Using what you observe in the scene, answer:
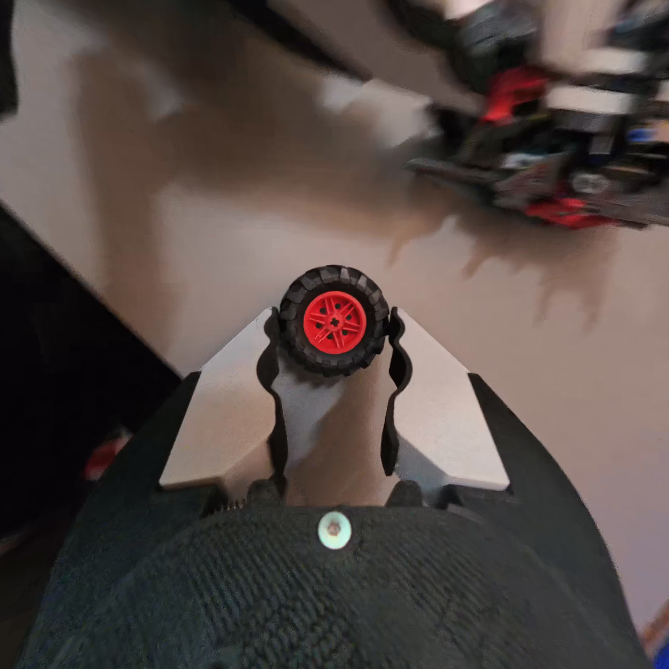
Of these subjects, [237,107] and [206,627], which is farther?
[237,107]

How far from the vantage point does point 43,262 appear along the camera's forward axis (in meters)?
0.143

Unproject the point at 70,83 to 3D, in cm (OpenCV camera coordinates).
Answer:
(-12.9, -12.3, 13.7)

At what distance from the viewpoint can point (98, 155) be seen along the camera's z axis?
14.2 cm

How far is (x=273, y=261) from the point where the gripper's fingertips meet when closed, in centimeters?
4.7

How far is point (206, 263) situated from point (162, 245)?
2.3cm

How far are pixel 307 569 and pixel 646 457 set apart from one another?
1.063 ft

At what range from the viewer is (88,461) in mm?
190

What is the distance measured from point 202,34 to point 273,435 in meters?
0.201

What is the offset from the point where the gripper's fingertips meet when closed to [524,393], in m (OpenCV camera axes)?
(0.137, 0.057, 0.051)

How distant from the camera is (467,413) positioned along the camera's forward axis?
76 mm

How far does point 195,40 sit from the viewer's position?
5.68 inches

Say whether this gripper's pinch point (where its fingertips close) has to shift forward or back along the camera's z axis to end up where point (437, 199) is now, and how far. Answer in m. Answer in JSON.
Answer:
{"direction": "forward", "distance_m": 0.025}

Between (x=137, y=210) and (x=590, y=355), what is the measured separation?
12.32 inches

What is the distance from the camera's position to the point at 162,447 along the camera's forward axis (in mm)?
67

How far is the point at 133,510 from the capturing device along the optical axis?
0.182 feet

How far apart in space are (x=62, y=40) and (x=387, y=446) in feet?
0.760

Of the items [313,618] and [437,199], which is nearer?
[313,618]

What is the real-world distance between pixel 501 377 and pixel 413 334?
130 mm

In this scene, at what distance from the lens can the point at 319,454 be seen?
0.180 m

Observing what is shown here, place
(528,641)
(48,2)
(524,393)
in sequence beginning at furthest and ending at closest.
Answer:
1. (524,393)
2. (48,2)
3. (528,641)

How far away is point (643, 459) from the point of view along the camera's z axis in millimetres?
228

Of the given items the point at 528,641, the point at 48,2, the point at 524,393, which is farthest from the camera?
the point at 524,393

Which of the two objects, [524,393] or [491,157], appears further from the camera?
[524,393]

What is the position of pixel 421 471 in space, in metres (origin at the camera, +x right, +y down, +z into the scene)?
(0.021, 0.032, 0.067)

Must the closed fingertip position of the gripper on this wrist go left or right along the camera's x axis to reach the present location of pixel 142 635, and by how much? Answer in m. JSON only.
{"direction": "left", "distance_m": 0.027}

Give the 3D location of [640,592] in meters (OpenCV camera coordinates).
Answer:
(0.262, 0.221, 0.240)
